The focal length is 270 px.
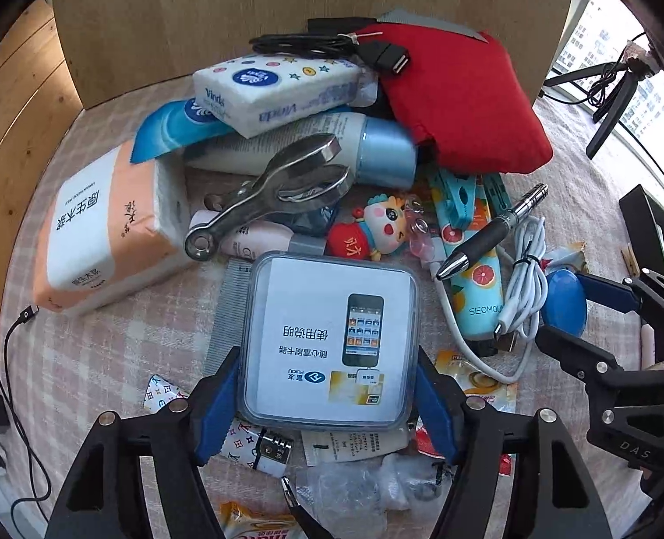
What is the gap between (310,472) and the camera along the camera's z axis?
0.320ft

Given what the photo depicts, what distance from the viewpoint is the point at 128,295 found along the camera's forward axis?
0.129 meters

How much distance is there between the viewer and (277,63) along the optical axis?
97 mm

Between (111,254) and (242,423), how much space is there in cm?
9.9

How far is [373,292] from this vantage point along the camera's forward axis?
105 mm

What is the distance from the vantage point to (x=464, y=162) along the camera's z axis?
0.370 feet

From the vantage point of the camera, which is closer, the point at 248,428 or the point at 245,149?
the point at 248,428

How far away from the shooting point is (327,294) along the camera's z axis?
0.102 metres

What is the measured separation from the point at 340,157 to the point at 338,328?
7.9 centimetres

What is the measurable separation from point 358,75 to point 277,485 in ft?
0.715

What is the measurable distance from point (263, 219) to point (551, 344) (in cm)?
17.0

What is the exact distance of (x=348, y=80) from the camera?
0.114 m

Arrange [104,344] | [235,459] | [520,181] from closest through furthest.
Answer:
[235,459] → [104,344] → [520,181]

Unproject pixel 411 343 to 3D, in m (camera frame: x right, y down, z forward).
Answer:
(0.032, 0.029, 0.101)

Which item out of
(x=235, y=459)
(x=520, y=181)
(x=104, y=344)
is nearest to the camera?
(x=235, y=459)

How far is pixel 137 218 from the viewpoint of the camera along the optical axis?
0.094 m

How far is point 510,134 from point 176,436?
0.614ft

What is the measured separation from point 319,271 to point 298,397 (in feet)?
0.160

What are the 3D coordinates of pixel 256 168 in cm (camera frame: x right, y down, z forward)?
(-4.0, -5.5, 13.3)

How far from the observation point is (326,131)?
0.121 metres

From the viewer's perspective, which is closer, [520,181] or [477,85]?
[477,85]

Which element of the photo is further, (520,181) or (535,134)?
(520,181)

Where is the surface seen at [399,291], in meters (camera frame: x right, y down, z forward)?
(0.027, 0.009, 0.106)
